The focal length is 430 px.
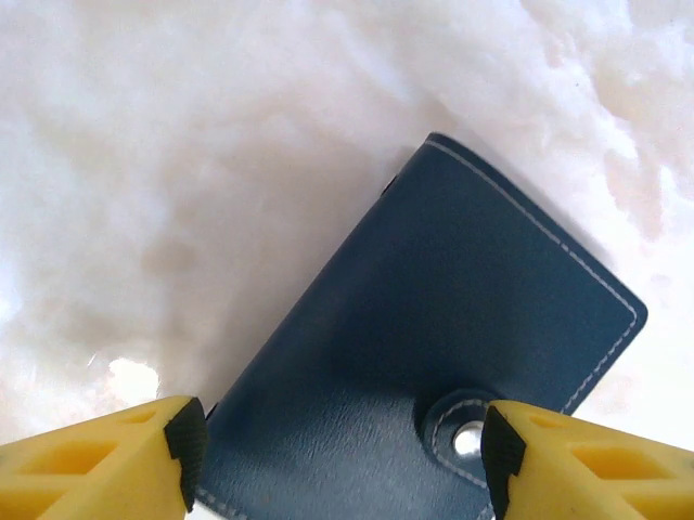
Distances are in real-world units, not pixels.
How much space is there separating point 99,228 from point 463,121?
0.099 metres

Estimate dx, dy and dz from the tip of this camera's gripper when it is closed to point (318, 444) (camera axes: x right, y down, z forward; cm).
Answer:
(-0.6, 1.1, 1.2)

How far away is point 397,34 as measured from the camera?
0.109 m

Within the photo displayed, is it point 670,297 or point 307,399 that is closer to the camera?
point 307,399

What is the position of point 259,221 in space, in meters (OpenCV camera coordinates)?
(-0.021, -0.011, 0.111)

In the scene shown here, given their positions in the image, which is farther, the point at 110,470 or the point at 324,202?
the point at 324,202

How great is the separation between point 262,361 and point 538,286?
73 mm

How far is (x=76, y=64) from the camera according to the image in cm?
10.2

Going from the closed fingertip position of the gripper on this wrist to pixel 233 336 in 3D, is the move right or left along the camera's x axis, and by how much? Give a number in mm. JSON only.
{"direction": "left", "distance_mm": 29}

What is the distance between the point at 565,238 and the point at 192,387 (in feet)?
0.350

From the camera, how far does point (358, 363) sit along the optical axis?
105mm

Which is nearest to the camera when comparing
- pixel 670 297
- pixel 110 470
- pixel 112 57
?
pixel 110 470

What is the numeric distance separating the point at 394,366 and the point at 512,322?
33mm

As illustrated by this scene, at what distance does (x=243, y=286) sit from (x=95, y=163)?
4.8 centimetres

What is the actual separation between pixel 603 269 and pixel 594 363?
2.6 cm

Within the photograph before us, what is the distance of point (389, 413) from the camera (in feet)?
0.350

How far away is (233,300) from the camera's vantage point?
11.3 cm

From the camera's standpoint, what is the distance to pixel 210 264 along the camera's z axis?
0.111 m

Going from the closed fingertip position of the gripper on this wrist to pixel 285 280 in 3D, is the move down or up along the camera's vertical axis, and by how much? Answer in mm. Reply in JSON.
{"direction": "up", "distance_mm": 30}

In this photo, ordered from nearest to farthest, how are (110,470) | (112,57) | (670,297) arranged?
(110,470) → (112,57) → (670,297)

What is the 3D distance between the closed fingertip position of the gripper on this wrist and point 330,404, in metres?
0.012

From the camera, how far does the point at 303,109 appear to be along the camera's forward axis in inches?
4.29

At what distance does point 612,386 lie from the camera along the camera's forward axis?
130 mm

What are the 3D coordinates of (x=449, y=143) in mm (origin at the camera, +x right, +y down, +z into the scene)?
(28, -30, 108)

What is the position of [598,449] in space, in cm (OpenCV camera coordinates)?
(4.3, 3.1, 7.0)

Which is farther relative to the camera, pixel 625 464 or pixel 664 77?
pixel 664 77

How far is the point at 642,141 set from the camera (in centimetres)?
12.1
